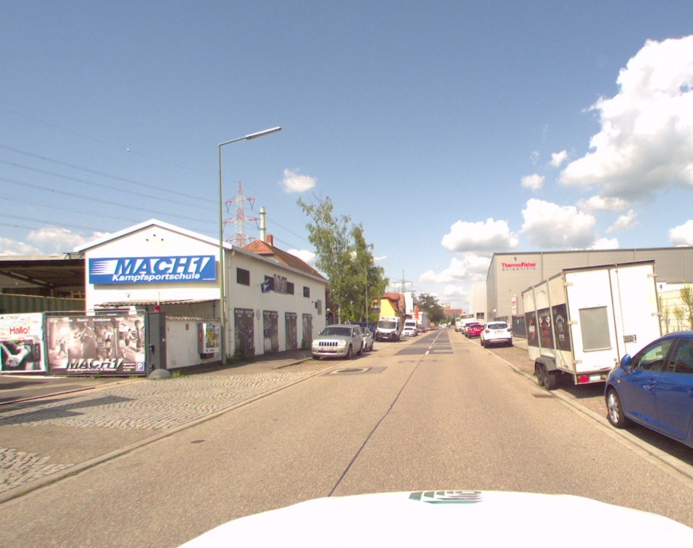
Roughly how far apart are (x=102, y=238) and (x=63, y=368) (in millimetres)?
6103

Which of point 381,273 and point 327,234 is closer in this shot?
point 327,234

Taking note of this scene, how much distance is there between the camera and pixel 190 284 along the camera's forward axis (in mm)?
19100

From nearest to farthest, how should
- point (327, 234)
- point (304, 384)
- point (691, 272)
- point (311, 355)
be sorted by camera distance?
point (304, 384) → point (311, 355) → point (327, 234) → point (691, 272)

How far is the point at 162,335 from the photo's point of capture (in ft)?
48.5

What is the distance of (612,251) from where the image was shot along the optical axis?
51.5 metres

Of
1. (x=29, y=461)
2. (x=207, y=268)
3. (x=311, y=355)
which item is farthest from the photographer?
(x=311, y=355)

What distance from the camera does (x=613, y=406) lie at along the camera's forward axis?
5903mm

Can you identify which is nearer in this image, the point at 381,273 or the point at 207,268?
the point at 207,268

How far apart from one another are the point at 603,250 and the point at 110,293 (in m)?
53.3

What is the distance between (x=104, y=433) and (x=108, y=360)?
26.3 ft

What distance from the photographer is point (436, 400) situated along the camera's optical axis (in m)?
8.87

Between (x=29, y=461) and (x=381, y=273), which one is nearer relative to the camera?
(x=29, y=461)

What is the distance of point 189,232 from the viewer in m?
19.2

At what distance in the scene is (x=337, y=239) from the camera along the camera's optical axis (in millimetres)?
41319

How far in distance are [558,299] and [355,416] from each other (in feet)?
16.3

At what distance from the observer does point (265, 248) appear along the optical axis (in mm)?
43281

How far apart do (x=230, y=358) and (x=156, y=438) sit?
1134 centimetres

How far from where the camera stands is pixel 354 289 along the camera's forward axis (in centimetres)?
4147

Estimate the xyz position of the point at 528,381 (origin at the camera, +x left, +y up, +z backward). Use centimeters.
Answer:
(-507, -292, -1147)

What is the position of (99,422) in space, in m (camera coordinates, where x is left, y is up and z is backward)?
(4.21, -2.62, -8.67)

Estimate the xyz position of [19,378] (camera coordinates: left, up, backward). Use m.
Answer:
(9.80, -3.30, -15.89)

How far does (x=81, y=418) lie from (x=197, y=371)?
7230 mm
